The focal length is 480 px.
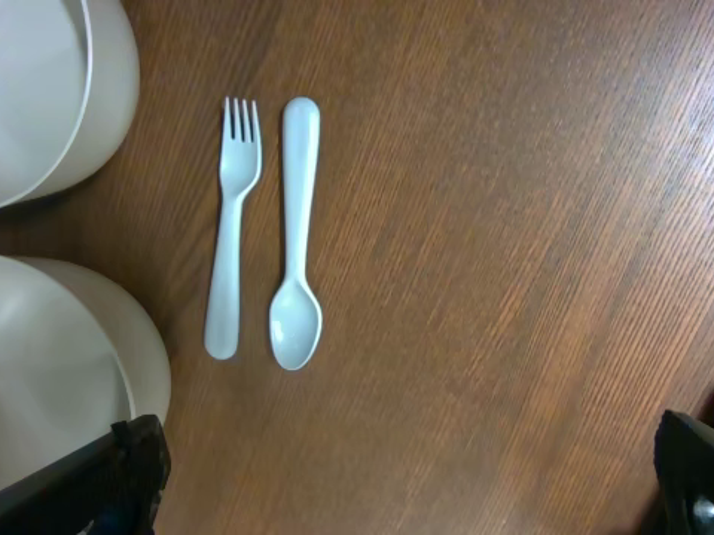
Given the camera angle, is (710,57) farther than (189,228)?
No

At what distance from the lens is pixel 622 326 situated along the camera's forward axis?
0.267 m

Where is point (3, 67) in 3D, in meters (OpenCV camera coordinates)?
(-0.219, -0.125, 0.318)

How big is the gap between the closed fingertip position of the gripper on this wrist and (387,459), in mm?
235

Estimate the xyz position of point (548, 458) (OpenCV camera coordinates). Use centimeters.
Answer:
(11.8, 11.8, 28.9)

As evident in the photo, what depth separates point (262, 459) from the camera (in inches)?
13.03

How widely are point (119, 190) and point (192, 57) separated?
9.7 cm

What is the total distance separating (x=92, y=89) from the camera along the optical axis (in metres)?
0.241

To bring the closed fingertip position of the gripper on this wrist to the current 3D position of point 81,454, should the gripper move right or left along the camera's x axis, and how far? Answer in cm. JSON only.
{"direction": "left", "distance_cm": 5.1}

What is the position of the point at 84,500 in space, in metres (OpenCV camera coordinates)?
(-0.041, 0.035, 0.075)

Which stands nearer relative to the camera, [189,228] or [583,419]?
[583,419]

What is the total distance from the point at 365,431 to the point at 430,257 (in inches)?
4.77

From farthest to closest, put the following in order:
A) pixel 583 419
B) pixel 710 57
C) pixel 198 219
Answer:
pixel 198 219 > pixel 583 419 > pixel 710 57

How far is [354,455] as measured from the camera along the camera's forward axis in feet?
1.037

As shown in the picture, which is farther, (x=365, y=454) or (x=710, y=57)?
(x=365, y=454)

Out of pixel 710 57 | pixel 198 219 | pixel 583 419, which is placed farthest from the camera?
pixel 198 219

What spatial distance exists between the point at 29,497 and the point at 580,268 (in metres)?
0.265

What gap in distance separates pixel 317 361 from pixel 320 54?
0.609 feet

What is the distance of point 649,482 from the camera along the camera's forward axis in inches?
10.92

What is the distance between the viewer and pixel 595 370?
0.899 ft

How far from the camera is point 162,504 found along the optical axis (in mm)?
354

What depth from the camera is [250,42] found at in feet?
0.943

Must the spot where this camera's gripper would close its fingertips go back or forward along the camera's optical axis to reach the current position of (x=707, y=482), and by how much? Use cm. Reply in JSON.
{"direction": "back", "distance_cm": 2.1}

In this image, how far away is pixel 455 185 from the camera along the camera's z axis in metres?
0.275

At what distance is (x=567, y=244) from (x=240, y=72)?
0.217m

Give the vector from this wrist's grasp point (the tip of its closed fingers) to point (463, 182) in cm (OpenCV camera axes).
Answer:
(5.3, -8.4, 17.9)

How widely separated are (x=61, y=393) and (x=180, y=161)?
0.188 m
